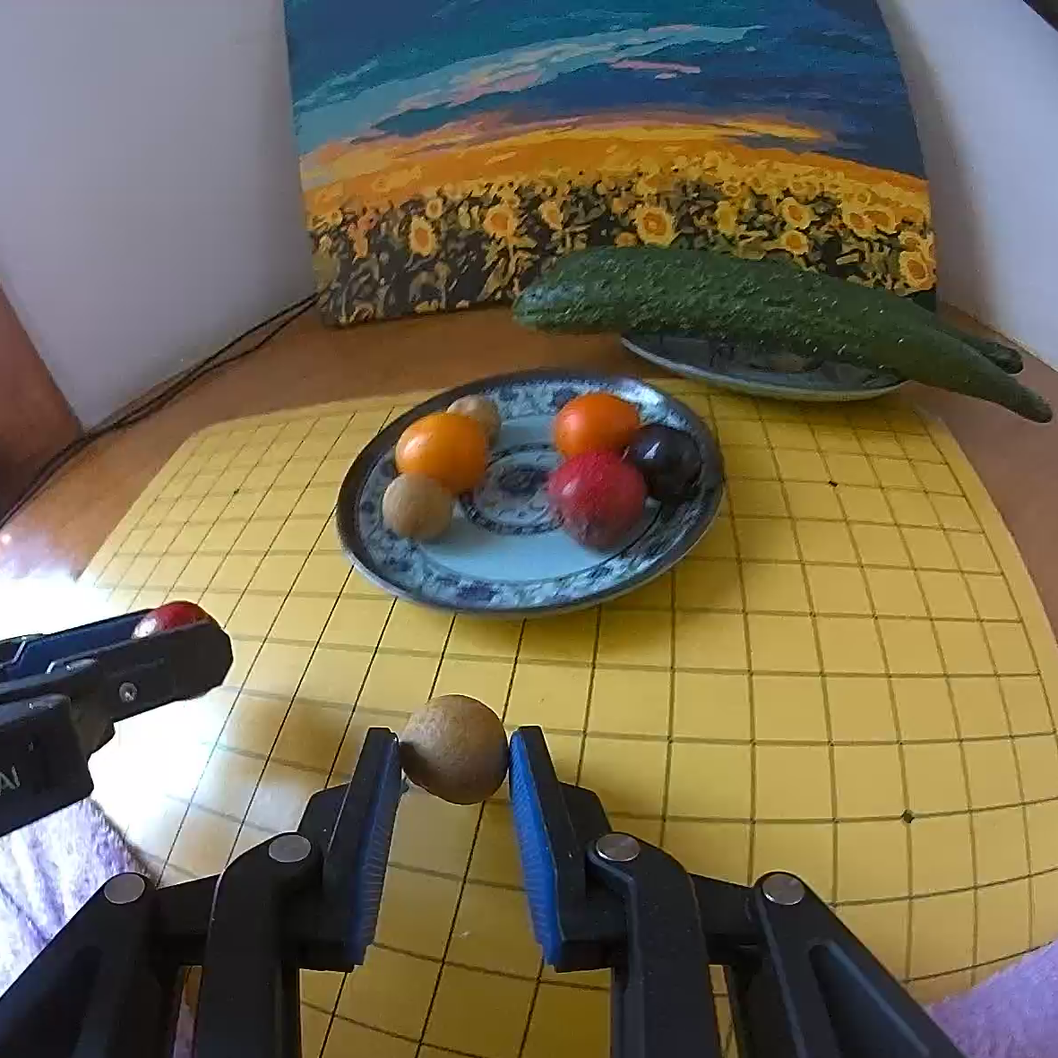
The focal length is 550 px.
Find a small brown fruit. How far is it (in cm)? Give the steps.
Pixel: (453, 742)
Edges: (453, 694), (453, 803)
Span in the image = 803 − 694 = 109 px
Actual span ≈ 2.5 cm
Depth = focal length × actual span ÷ span in the image = 550 × 2.5 ÷ 109 = 12.6 cm
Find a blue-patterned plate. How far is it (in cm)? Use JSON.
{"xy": [503, 560], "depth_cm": 19.1}
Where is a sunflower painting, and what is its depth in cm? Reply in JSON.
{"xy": [473, 143], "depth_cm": 30.5}
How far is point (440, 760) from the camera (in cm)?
11.7
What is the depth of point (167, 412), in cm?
41.4
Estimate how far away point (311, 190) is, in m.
0.36
